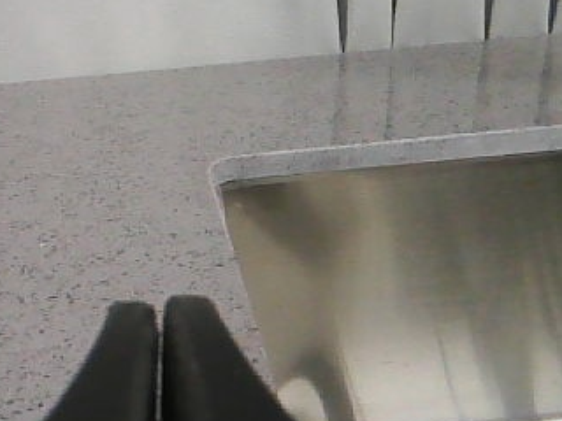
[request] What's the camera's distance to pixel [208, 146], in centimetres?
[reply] 48.9
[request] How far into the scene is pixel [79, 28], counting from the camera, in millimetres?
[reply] 589
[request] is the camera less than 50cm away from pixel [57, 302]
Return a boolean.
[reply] True
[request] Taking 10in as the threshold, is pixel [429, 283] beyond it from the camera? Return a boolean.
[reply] True
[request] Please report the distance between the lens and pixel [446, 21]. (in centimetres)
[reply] 64.2
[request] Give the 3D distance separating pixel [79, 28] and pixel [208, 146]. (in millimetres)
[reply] 167
